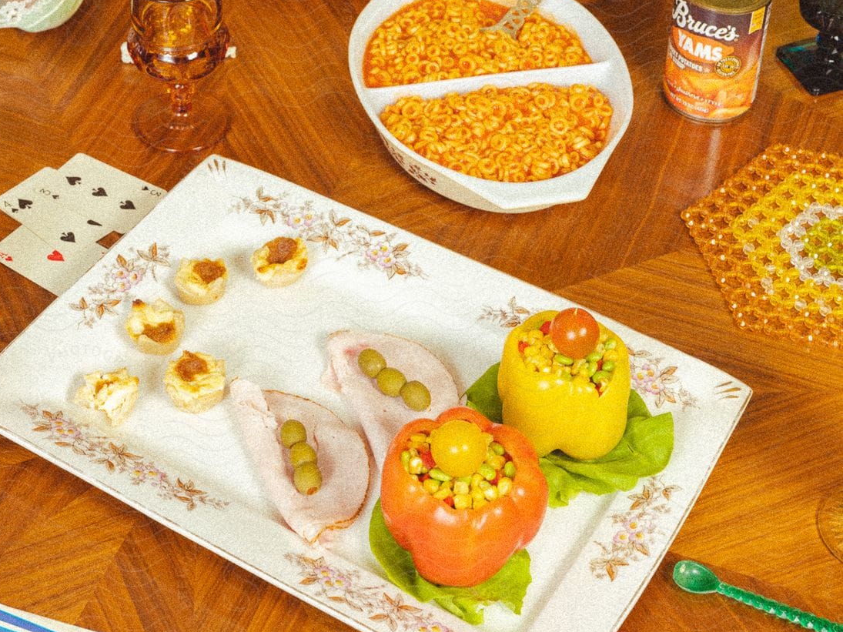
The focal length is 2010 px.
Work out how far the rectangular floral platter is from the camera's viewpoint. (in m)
about 1.37 metres
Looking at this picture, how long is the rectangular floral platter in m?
about 0.43 metres
